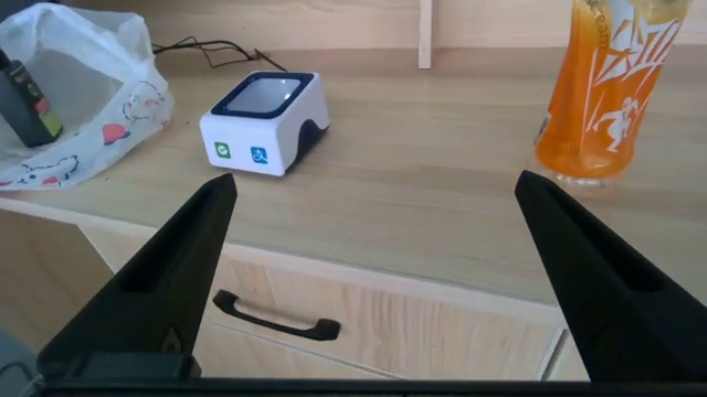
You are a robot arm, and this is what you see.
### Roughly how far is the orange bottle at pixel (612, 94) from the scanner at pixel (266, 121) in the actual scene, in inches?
It comes to 10.6 in.

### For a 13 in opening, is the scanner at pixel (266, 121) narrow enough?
Yes

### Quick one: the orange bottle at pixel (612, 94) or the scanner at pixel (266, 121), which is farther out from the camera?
I think the scanner.

